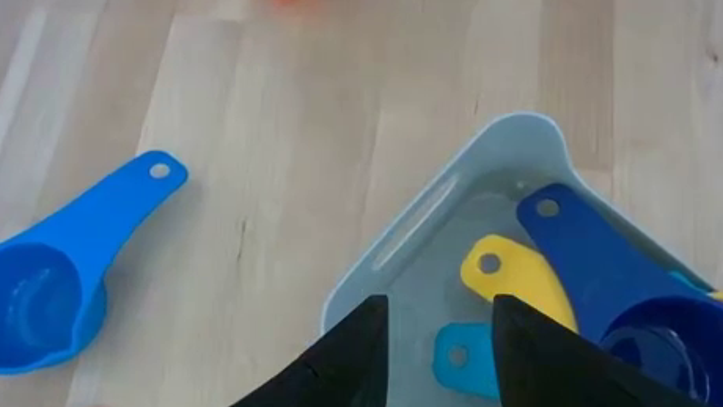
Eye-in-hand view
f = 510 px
1. What depth would a depth sensor at the camera report for point (429, 321) in cm?
approximately 26.8 cm
2. what is distance of point (510, 219) to the camera
Report lengths in cm.
approximately 28.3 cm
3. Does point (616, 71) appear deeper in the image than point (462, 395)?
yes
4. please estimate depth for point (316, 35)
Report lengths in cm.
approximately 33.1 cm
5. Estimate how far point (126, 261) lies from point (316, 35) in the physical scene. Report lengths in cm.
approximately 17.8 cm
6. Range to point (445, 54) in cm?
approximately 32.2 cm
